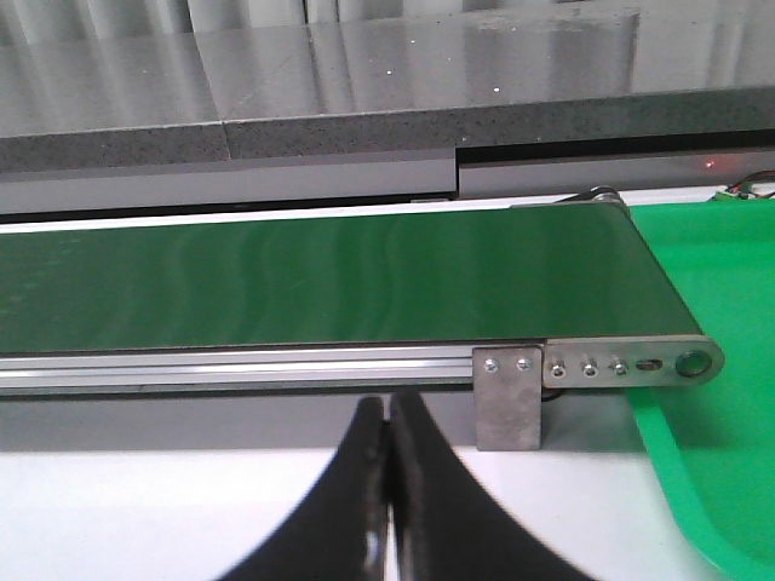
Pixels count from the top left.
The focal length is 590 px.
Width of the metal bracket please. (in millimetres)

33

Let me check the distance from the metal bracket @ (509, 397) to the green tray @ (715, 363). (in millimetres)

94

